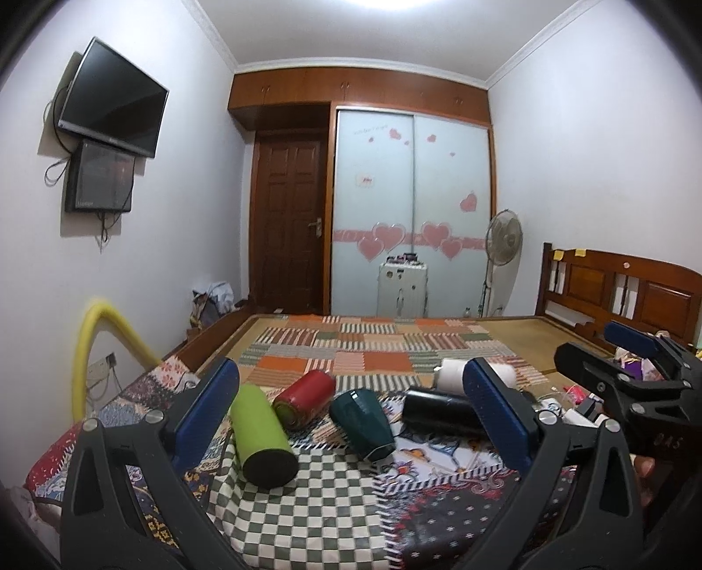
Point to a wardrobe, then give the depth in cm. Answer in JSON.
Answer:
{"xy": [413, 211], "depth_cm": 226.3}

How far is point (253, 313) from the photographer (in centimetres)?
151.3

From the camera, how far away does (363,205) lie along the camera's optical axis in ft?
7.415

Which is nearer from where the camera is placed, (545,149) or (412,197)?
(545,149)

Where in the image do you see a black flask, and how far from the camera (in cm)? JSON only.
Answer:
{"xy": [441, 412], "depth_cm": 32.6}

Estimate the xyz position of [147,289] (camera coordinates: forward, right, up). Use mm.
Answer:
(1249, -1195, -37)

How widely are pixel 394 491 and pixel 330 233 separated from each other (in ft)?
7.029

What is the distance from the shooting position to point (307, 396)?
370 mm

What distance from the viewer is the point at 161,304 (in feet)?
4.581

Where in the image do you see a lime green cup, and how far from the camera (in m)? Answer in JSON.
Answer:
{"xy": [262, 439], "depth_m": 0.248}

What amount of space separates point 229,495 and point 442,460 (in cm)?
26.3

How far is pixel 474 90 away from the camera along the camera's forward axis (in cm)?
201.5

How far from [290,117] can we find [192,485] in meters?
2.916

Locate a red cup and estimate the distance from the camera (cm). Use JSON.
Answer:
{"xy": [305, 398], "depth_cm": 36.5}

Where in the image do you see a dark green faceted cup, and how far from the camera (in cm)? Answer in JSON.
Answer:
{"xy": [363, 422], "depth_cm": 29.9}

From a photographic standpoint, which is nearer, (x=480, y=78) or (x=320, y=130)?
(x=480, y=78)

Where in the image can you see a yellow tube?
[85,337]

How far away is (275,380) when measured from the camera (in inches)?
32.65

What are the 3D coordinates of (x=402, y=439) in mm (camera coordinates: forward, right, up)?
(336, 73, -225)

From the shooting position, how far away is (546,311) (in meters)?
1.538

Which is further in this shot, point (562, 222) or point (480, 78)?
point (480, 78)

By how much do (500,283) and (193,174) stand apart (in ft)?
8.833

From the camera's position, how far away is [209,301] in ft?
5.959
